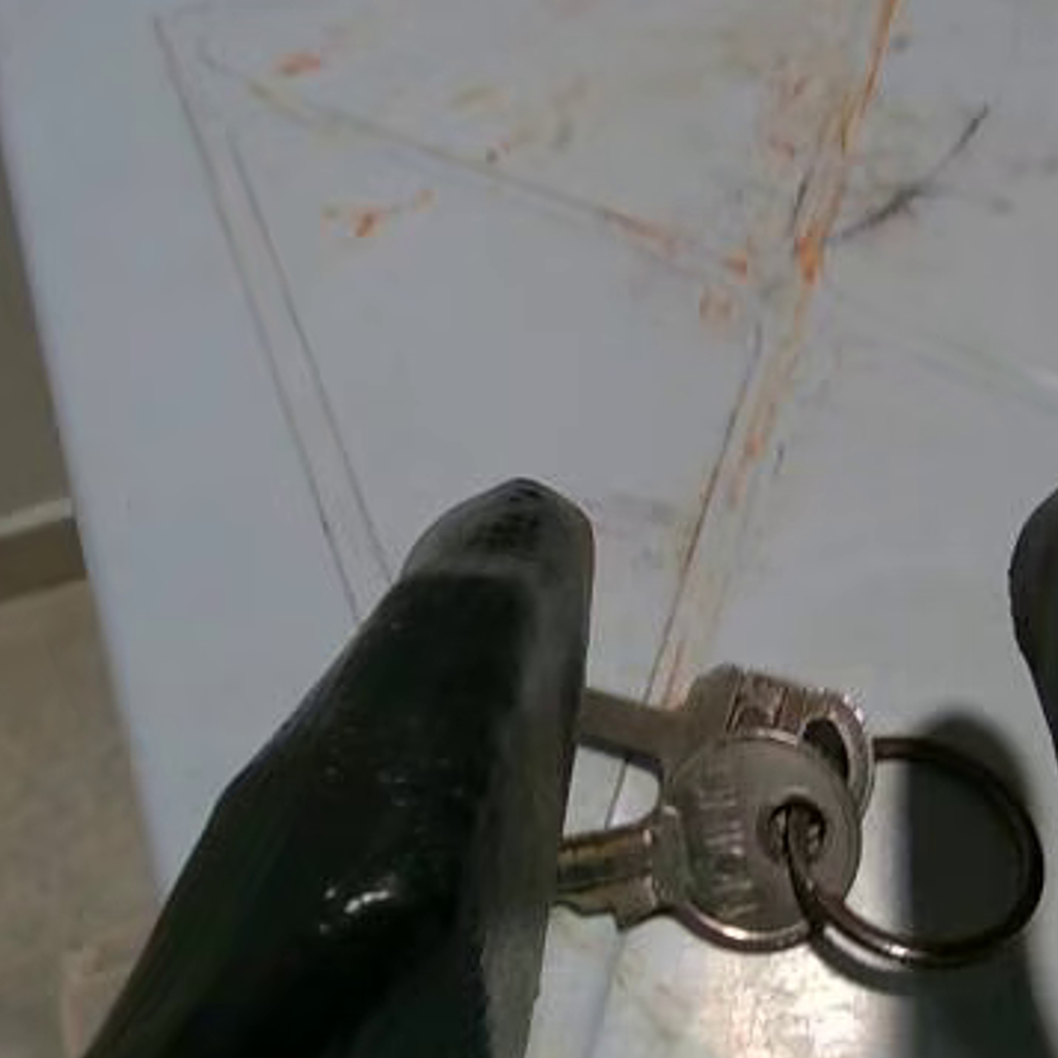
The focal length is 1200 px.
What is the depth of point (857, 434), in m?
0.153
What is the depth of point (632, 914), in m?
0.117
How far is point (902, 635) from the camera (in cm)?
13.7
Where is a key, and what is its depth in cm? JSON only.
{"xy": [703, 860], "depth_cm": 12.0}
